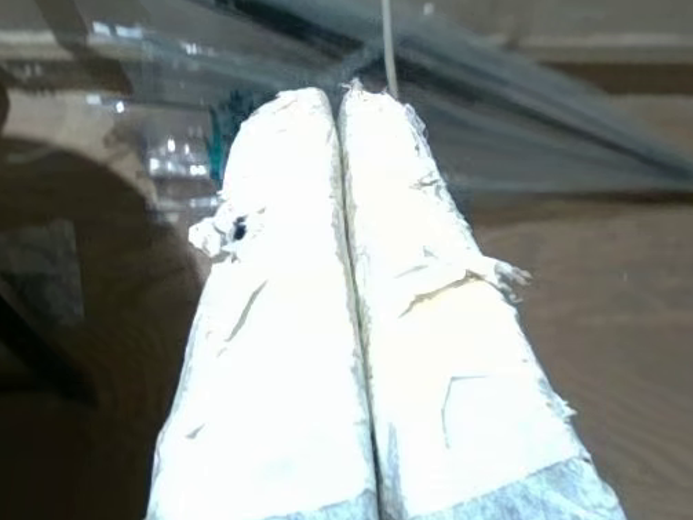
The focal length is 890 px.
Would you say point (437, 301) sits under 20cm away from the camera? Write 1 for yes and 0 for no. 1
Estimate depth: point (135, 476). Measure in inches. 29in.
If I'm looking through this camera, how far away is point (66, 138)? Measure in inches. 34in.
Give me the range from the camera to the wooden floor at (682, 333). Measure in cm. 80cm.
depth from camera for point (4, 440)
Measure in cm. 74cm.
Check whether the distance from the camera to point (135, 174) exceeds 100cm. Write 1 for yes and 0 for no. 0
